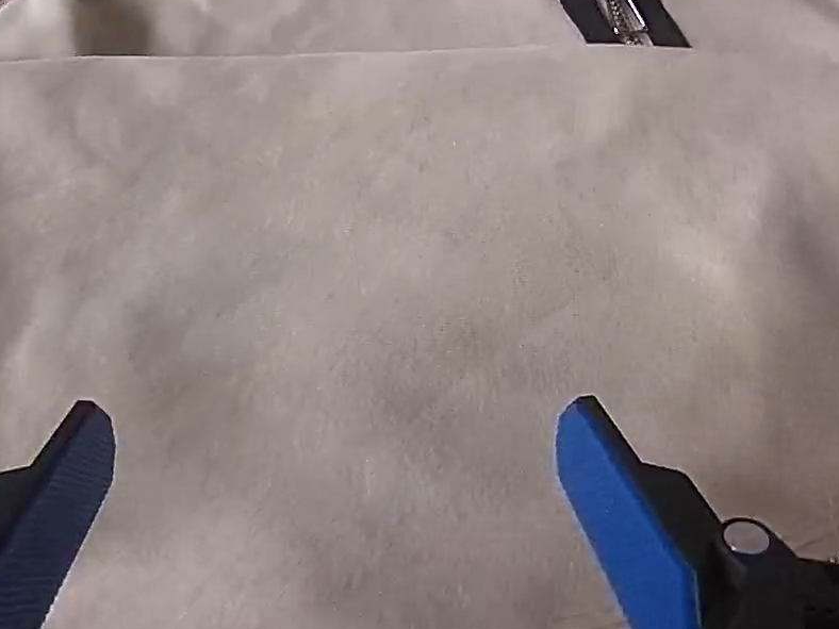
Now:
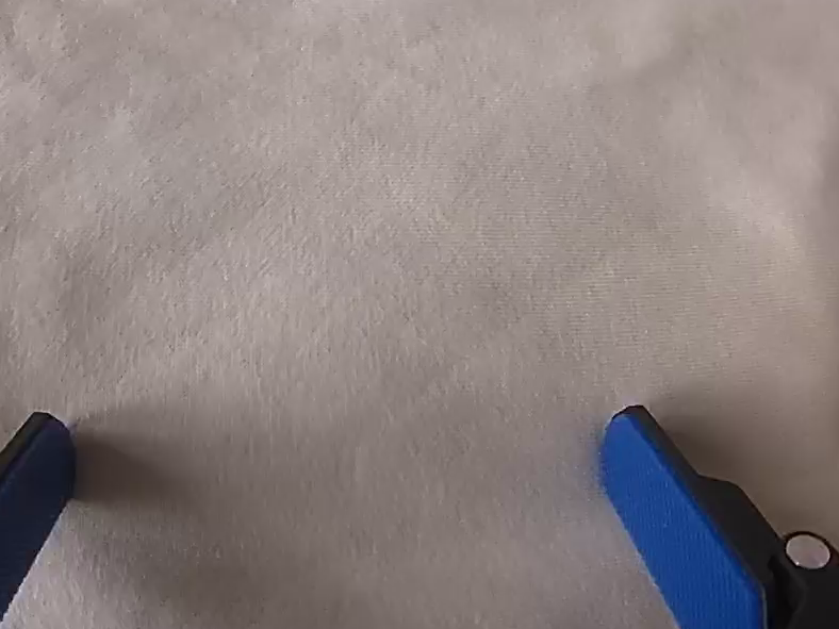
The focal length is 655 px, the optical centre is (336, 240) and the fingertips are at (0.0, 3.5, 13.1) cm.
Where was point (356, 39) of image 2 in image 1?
[362, 130]
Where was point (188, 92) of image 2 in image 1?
[227, 176]
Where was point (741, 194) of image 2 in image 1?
[686, 245]
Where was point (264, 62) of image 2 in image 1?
[287, 151]
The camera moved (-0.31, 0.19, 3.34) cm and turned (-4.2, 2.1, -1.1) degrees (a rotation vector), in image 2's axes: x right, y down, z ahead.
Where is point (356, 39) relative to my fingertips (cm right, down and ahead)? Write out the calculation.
Match in image 1: (362, 130)
Lens distortion: too large to triangulate
Depth ~ 14.1 cm
Right of the camera ~ 0.4 cm
Down from the camera ~ -4.5 cm
From the fingertips = (right, down, depth) - fingertips = (0.4, -4.5, 14.1) - (0.0, 3.5, 13.1) = (0.4, -8.0, 1.0) cm
Is that point where the fingertips would close? no
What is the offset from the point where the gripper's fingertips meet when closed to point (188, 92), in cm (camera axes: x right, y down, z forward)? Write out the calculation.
Match in image 1: (227, 176)
Lens distortion: too large to triangulate
Depth ~ 13.6 cm
Right of the camera ~ -3.2 cm
Down from the camera ~ -3.2 cm
From the fingertips = (right, down, depth) - fingertips = (-3.2, -3.2, 13.6) - (0.0, 3.5, 13.1) = (-3.2, -6.7, 0.5) cm
Is that point where the fingertips would close? no
